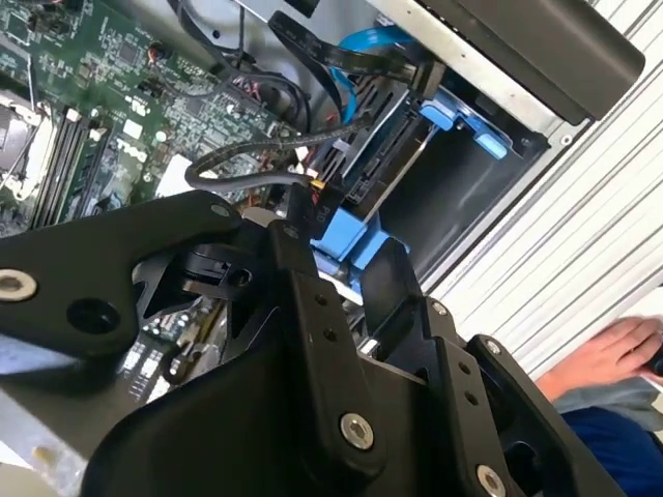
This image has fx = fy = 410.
the surface at (421, 48) distance from viewpoint	17 cm.
farther target (the surface at (166, 112), the surface at (591, 474))	The surface at (166, 112).
est. distance the surface at (370, 78) to the surface at (364, 455)	22 cm.
sensor-to-surface at (364, 455) distance	6 cm.
farther from viewpoint the surface at (370, 78) vs the surface at (557, 280)	The surface at (557, 280).
the surface at (325, 310) depth value	9 cm.
est. distance the surface at (557, 280) to the surface at (325, 310)	40 cm.
